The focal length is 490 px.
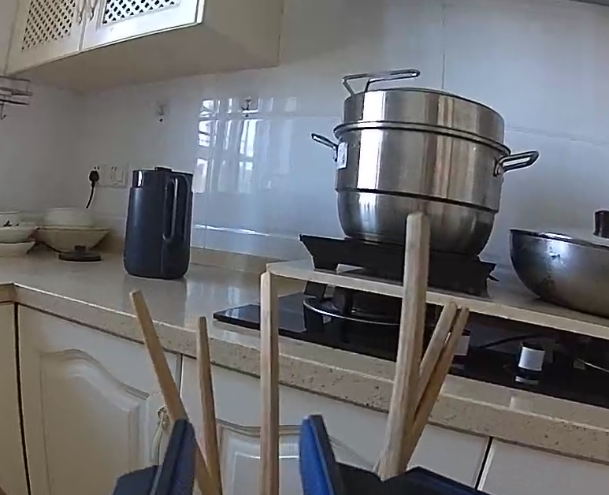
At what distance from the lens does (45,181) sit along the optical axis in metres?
1.377

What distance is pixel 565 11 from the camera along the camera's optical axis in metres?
0.886

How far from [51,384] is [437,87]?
3.251 ft

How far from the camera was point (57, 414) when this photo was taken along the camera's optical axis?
2.438 ft

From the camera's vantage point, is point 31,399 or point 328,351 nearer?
point 328,351

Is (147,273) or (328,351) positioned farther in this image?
(147,273)

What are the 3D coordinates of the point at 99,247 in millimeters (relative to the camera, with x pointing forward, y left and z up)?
(1377, 614, 9)

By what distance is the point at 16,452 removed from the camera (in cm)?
76.7

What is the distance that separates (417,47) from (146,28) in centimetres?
60.6

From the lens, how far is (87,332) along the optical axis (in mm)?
687

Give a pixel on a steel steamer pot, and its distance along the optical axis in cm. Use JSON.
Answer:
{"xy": [421, 162], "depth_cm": 67.5}

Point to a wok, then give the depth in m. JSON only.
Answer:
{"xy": [600, 271], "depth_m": 0.538}

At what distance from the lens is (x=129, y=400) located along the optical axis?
2.163 feet

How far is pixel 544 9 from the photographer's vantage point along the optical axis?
0.906 meters

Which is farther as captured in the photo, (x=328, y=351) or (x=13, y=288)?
(x=13, y=288)

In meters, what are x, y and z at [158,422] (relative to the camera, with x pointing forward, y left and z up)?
(0.633, 0.204, -0.245)

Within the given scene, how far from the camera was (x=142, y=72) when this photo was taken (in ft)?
4.091

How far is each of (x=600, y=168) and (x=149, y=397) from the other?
0.960m

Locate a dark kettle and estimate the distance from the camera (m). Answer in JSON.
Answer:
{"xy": [160, 221], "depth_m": 0.953}

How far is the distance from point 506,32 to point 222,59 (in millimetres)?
679
